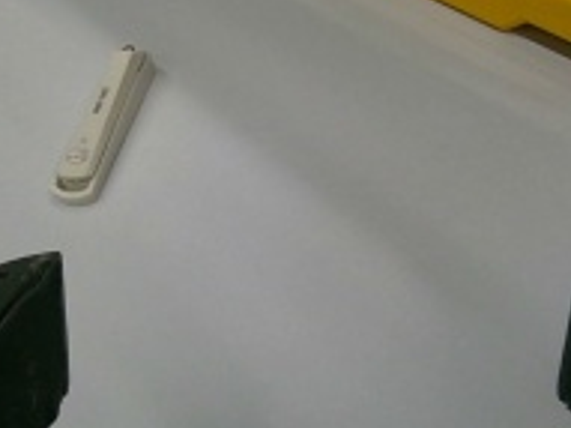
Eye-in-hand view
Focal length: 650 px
From the camera, how far is the stick at 106,124, in centimetres? Roughly is fine.
22 centimeters
What's the range from the camera to pixel 485,225, in centimetres? Roughly is fine.
20 centimeters
So how far away from us is pixel 243,199 in this picture, in centimetres? Roughly is fine.
21 centimeters
Give an estimate of the distance between the stick at 106,124 and pixel 485,225. (Unit: centimetres) Roughly is fine.
13 centimeters
From the camera, how far is pixel 342,231, in centimetres? Roughly is fine.
20 centimeters
what depth is pixel 312,243 at
(Unit: centimetres) Roughly is fine.
20 centimeters
Between pixel 150,279 and pixel 482,357, how far is it, in centimetres? Roughly is fine.
10 centimeters
